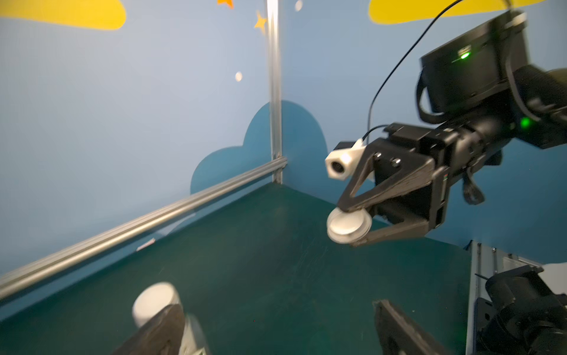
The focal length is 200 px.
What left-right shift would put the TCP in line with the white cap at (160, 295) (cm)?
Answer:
left: 12.4
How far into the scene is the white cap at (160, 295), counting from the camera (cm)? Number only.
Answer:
20.6
